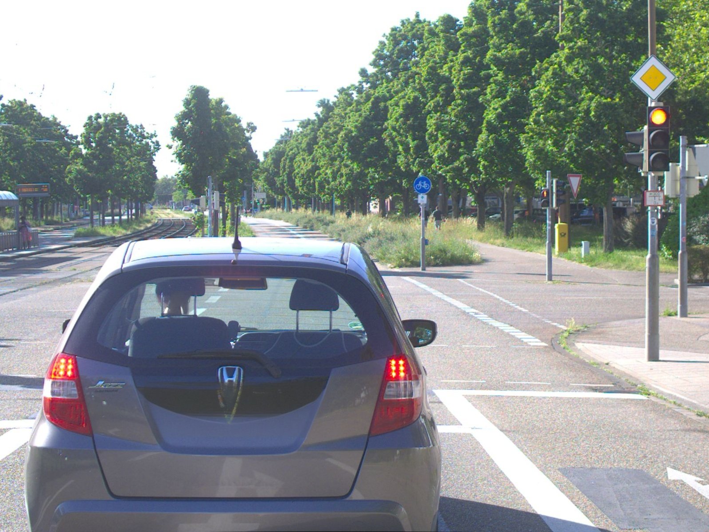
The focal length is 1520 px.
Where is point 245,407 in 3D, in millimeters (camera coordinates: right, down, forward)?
(-413, 532, 5748)

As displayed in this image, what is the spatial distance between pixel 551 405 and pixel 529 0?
65.6m

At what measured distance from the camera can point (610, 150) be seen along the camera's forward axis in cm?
5420

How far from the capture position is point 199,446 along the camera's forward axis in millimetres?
5752

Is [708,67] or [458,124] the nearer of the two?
[708,67]

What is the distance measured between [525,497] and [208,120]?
48238mm

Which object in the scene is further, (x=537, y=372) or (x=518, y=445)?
(x=537, y=372)

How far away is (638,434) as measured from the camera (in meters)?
12.4

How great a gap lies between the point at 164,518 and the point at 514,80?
6271 cm

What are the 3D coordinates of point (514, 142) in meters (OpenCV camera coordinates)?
(6.92, -5.30, 65.83)

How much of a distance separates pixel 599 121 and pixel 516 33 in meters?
15.9

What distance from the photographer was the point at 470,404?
563 inches

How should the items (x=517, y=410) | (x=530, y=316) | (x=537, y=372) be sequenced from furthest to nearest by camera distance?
1. (x=530, y=316)
2. (x=537, y=372)
3. (x=517, y=410)

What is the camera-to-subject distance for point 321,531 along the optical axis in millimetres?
5702

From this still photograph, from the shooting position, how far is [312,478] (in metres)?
5.71

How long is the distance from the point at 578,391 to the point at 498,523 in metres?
7.70

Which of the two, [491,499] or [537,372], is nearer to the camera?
[491,499]

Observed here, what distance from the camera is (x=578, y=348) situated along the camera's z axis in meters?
21.6

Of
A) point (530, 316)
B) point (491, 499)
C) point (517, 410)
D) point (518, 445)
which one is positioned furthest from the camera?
point (530, 316)

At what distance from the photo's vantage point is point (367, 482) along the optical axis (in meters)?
5.78

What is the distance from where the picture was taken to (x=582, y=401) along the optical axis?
14789 millimetres

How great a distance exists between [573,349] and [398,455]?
16.2 m

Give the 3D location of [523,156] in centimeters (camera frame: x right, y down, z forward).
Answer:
(734, -471, 6617)
